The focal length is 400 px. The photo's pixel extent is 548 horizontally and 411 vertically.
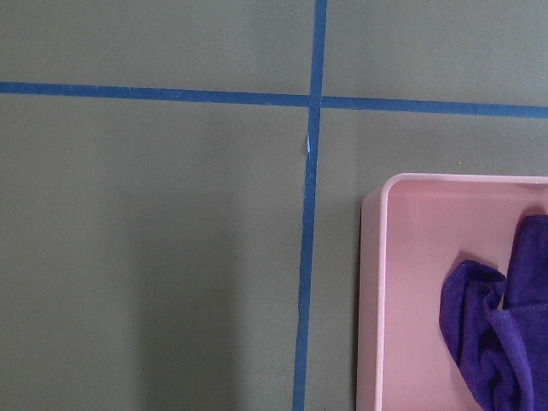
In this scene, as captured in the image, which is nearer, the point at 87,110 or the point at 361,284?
the point at 361,284

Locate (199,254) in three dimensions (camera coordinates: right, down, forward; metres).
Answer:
(-0.066, 0.044, 0.345)

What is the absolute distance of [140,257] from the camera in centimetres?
34.6

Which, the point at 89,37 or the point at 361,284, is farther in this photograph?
the point at 89,37

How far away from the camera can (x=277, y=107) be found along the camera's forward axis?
0.34 meters

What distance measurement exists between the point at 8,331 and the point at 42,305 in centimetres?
3.9

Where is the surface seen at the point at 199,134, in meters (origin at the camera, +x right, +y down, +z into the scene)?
(-0.066, -0.061, 0.344)

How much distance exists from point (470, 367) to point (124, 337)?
11.68 inches

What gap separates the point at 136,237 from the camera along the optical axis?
13.60 inches

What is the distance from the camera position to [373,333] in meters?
0.26

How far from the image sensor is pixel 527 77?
0.34 m

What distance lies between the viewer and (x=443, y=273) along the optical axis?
34.1cm

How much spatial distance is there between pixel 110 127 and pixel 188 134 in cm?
6.8

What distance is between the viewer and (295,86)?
1.123ft

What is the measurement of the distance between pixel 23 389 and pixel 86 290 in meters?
0.10

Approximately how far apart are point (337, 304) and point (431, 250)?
3.67 inches

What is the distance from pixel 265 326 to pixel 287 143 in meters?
0.16

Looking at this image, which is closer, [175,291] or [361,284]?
[361,284]

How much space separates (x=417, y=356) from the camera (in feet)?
1.12

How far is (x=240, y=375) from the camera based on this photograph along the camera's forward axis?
0.34 m

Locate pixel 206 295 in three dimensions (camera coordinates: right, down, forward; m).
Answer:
(-0.059, 0.080, 0.345)
